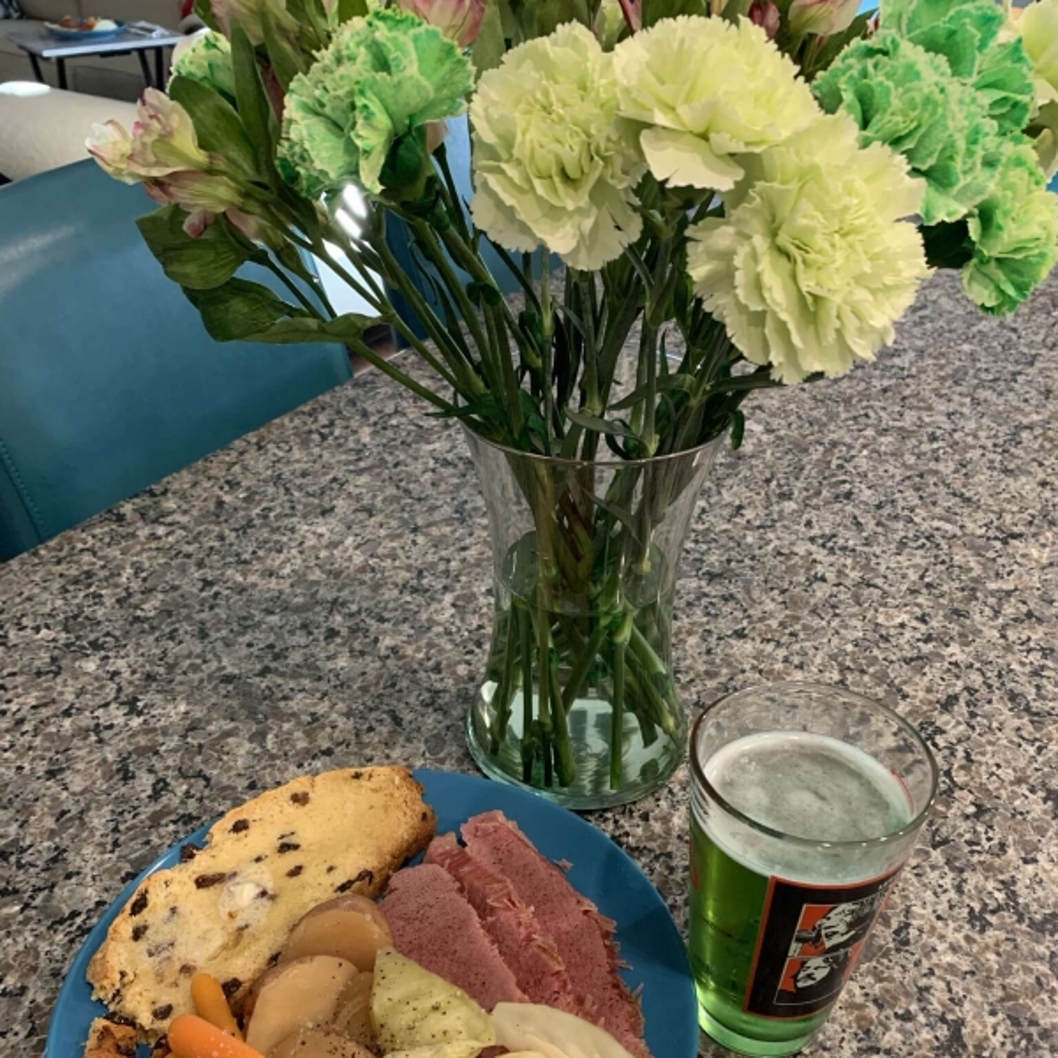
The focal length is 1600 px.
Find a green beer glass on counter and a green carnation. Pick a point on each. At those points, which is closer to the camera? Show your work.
Green beer glass on counter: pixel (796, 852), depth ≈ 60.6 cm
Green carnation: pixel (812, 253), depth ≈ 50.4 cm
Compare the depths: 50.4 < 60.6
Closer to the camera: green carnation
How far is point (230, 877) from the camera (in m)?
0.707
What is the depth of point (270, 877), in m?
0.709
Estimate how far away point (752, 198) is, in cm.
51.1
